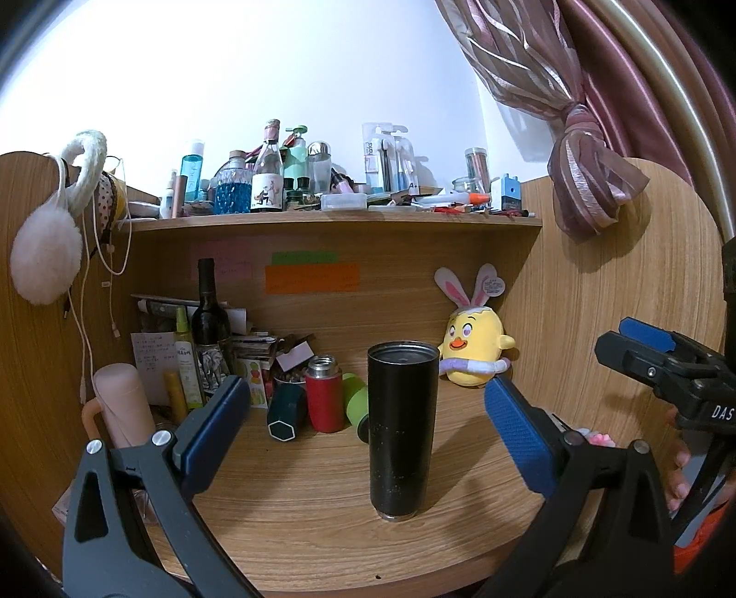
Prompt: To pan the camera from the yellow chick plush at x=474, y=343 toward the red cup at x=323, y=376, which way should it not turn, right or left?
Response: Right.

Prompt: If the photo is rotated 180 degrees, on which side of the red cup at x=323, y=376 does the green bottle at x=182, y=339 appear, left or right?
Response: Right.

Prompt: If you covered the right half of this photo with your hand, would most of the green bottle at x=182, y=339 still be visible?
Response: Yes.

